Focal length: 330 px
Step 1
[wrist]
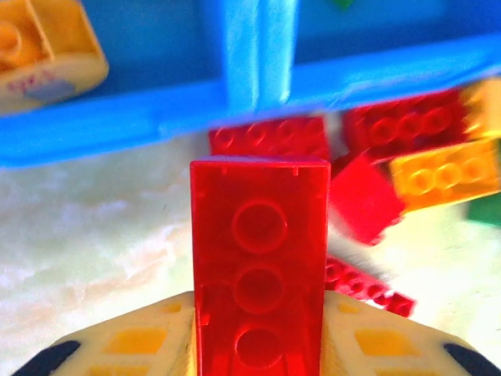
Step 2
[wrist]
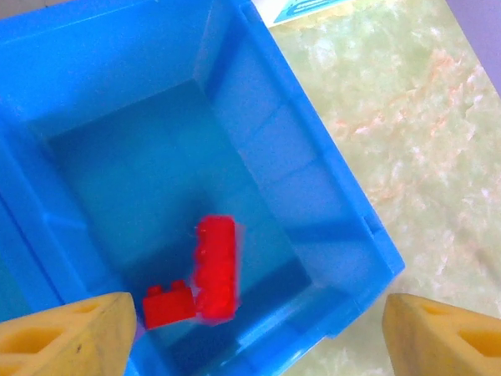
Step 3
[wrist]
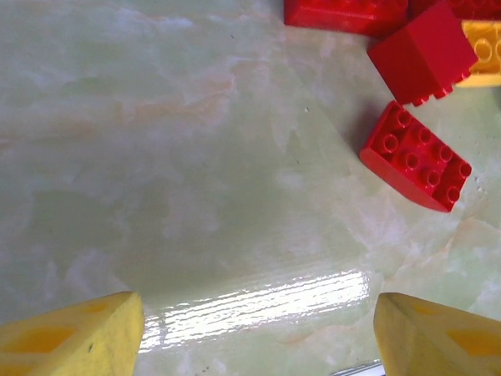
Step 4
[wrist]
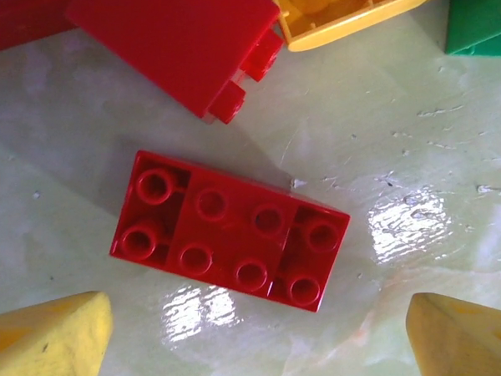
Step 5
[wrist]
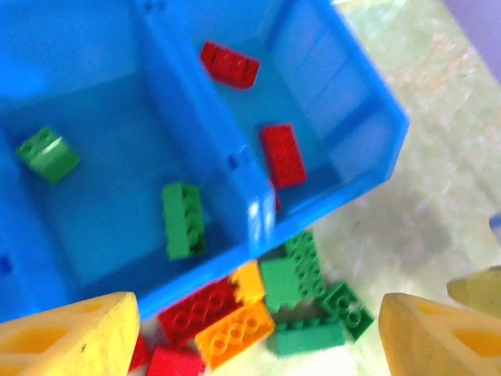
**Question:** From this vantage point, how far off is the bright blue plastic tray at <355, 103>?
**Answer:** Approximately 30.5 centimeters.

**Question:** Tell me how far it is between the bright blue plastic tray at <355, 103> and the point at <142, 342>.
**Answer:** Approximately 27.8 centimeters.

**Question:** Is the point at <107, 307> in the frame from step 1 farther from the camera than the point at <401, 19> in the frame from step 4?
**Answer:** Yes.

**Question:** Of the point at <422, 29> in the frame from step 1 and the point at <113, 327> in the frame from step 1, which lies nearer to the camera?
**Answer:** The point at <113, 327> in the frame from step 1.

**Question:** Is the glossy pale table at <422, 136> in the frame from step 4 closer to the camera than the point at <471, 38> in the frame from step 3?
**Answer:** Yes.

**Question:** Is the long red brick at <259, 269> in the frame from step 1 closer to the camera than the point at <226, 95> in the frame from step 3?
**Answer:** Yes.

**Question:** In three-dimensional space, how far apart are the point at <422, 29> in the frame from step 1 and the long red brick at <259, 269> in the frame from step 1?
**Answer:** Approximately 20.0 centimeters.

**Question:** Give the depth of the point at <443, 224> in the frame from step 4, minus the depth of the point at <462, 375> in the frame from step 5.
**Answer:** 5.5 centimeters.

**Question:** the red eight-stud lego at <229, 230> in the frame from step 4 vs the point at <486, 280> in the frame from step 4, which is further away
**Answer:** The point at <486, 280> in the frame from step 4.

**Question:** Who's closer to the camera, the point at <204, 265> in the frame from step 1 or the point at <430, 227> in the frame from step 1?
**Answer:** The point at <204, 265> in the frame from step 1.

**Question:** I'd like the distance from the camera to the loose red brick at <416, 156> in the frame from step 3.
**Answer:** Approximately 16.9 centimeters.

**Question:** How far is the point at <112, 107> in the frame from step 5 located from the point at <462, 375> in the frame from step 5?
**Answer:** Approximately 33.9 centimeters.

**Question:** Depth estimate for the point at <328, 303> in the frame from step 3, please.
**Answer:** Approximately 17.9 centimeters.

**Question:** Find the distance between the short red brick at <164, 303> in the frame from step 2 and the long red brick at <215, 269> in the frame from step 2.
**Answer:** Approximately 3.9 centimeters.

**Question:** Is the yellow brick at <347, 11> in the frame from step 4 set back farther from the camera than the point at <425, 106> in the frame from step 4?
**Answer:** No.

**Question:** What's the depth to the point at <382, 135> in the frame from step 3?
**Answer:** Approximately 16.9 centimeters.

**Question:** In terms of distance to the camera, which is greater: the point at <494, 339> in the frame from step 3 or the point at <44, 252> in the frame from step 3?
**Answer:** The point at <44, 252> in the frame from step 3.

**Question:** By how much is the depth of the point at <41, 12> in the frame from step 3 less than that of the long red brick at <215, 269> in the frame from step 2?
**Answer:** 7.2 centimeters.

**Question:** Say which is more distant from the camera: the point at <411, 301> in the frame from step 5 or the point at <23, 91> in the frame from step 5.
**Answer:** The point at <23, 91> in the frame from step 5.

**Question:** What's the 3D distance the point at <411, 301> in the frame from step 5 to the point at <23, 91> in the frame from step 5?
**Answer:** Approximately 33.8 centimeters.

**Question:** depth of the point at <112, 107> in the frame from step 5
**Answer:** Approximately 32.6 centimeters.

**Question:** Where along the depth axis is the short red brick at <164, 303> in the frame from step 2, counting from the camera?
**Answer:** Approximately 21.5 centimeters.

